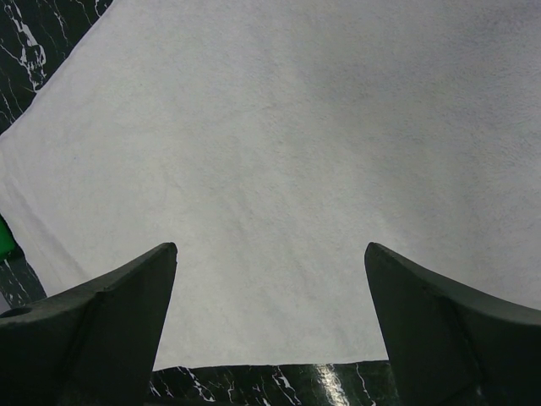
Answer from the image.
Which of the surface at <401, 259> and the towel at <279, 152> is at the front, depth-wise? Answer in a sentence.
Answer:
For the surface at <401, 259> versus the towel at <279, 152>, closer to the camera is the surface at <401, 259>.
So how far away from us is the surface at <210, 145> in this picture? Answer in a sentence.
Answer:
The camera sees the surface at <210, 145> at a depth of 12.2 inches.
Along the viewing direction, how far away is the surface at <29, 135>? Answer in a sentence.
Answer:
In camera coordinates, the surface at <29, 135> has a depth of 17.9 inches.
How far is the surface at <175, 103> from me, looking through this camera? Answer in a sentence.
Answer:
From the viewpoint of this photo, the surface at <175, 103> is 12.4 inches away.
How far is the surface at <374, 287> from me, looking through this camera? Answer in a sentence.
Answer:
The z-distance from the camera to the surface at <374, 287> is 5.5 inches.
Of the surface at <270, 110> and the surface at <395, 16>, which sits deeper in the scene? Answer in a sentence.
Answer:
In terms of distance to the camera, between the surface at <270, 110> and the surface at <395, 16> the larger belongs to the surface at <270, 110>.
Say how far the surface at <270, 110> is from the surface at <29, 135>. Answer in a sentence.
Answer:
distance from the surface at <270, 110> to the surface at <29, 135> is roughly 15.2 inches
